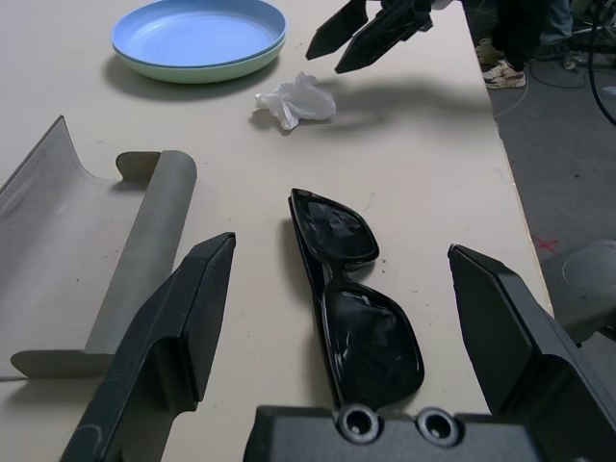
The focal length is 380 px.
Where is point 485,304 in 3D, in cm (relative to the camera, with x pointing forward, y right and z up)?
(10.0, 4.7, -1.9)

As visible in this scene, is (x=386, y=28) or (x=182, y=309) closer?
(x=182, y=309)

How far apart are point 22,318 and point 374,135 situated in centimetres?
28.3

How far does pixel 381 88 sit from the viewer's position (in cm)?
38.6

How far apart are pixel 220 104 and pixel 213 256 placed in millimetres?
296

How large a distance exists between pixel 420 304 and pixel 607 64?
2418 mm

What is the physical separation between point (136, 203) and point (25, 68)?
0.964 feet

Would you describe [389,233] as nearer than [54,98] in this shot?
Yes

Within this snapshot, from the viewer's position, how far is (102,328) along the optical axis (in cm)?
17.6

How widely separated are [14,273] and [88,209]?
6.5cm

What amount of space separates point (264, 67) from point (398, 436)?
42.2cm

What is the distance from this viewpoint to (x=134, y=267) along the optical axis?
0.201 metres

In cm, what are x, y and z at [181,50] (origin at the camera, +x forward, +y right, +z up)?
(42.1, -14.0, 20.5)

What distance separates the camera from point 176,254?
0.795ft

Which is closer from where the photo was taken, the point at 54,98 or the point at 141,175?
the point at 141,175

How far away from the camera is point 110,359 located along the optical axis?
0.567 ft

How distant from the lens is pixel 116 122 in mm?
342

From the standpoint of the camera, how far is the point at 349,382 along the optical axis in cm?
17.4

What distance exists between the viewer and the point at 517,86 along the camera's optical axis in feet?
5.971

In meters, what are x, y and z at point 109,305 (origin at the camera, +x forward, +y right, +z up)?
(0.184, -0.096, -0.035)

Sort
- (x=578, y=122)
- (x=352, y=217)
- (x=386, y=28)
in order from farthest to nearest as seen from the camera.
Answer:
(x=578, y=122), (x=386, y=28), (x=352, y=217)

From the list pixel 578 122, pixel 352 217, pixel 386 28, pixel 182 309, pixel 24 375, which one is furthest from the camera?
pixel 578 122

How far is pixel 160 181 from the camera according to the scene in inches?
9.63
